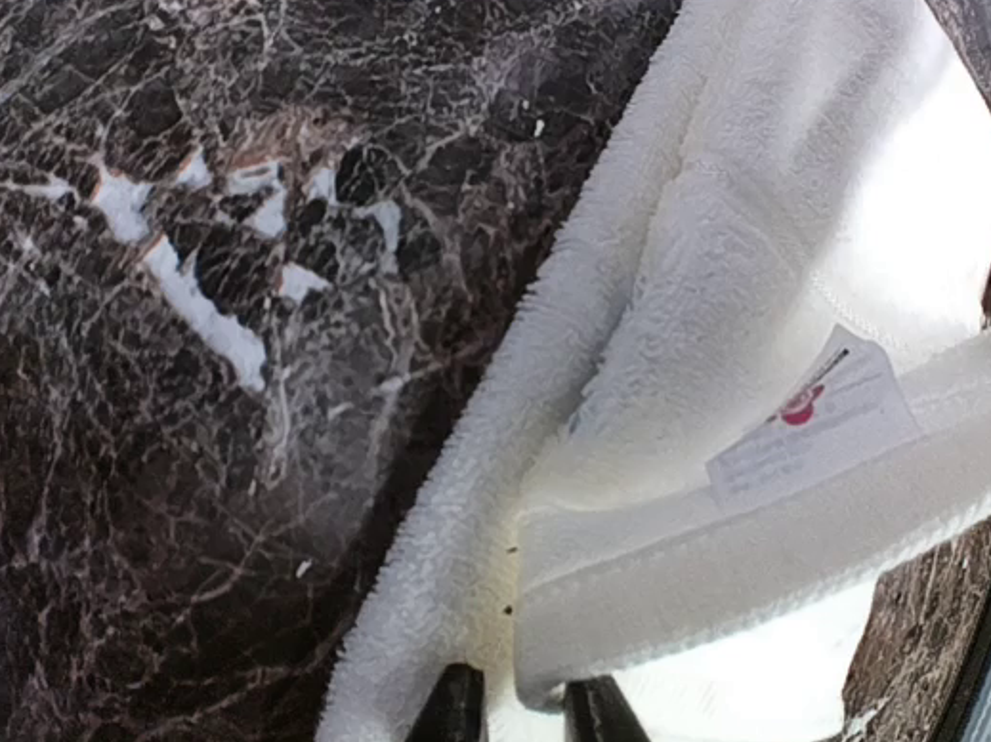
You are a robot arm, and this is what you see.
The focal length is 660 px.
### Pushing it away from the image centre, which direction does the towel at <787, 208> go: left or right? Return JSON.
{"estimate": "right"}

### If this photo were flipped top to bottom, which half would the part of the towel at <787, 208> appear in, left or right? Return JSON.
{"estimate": "right"}

